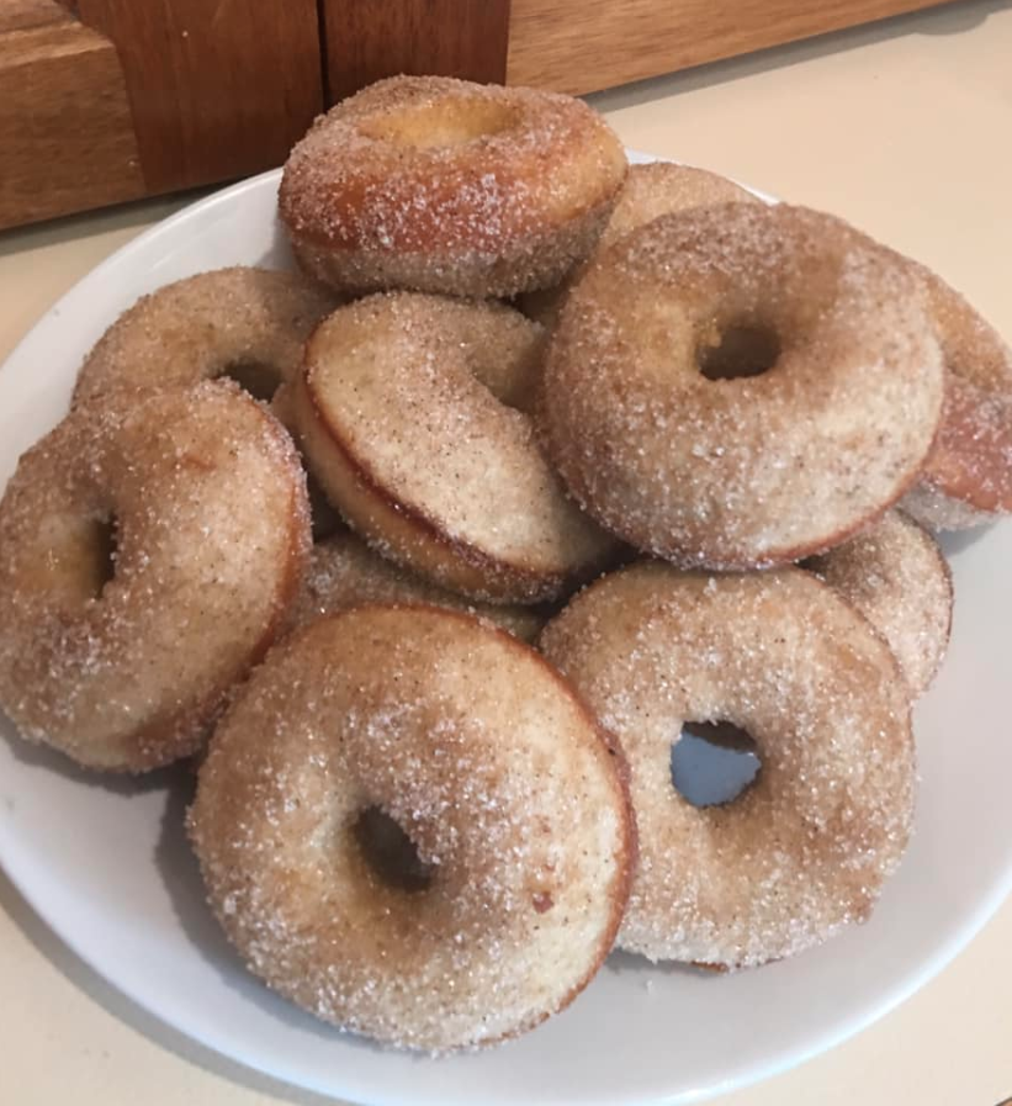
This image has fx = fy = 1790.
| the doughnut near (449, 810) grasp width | 3.1 in |
